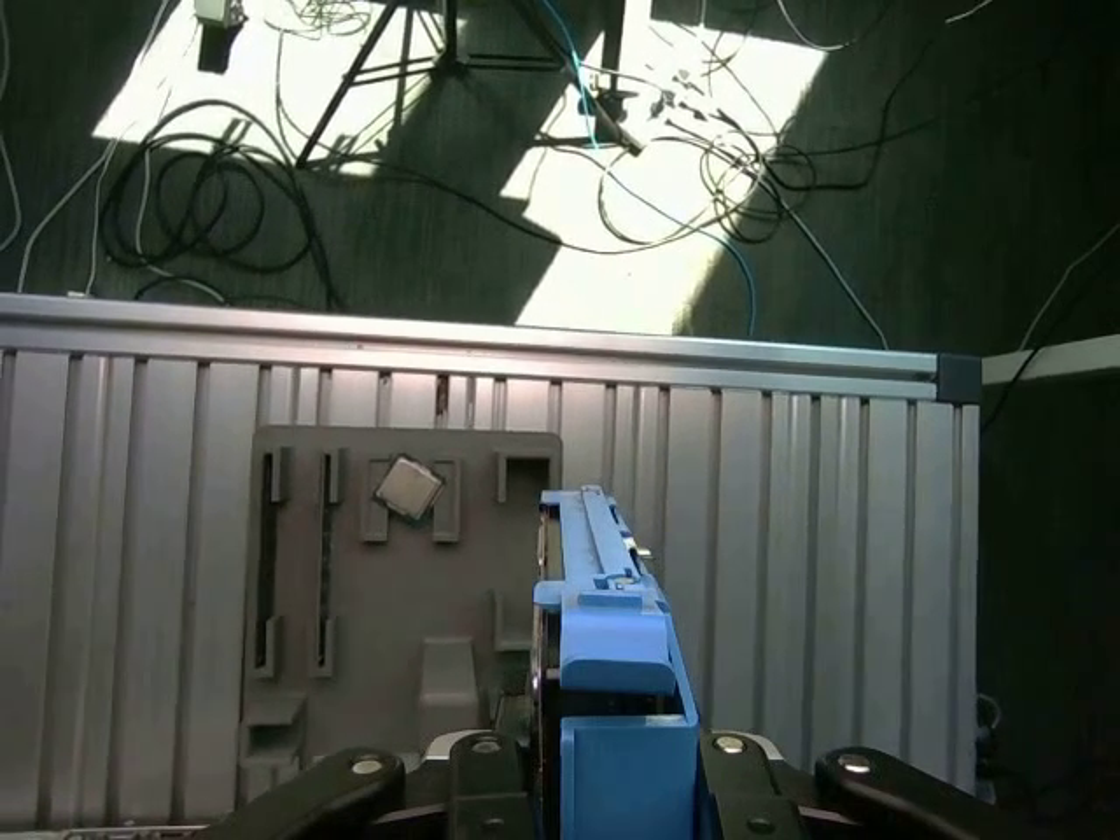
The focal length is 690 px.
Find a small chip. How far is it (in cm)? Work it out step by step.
Location: (410, 489)
Edge pixels: (387, 474), (433, 503)
Span in pixels = sqrt((433 - 387)^2 + (503 - 474)^2) = 54 px
True span ≈ 3.6 cm
Distance = focal length * true span / span in pixels = 690 * 3.6 / 54 = 46.0 cm
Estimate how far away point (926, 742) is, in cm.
52.5
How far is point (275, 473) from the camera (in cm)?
43.7
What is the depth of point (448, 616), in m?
0.47
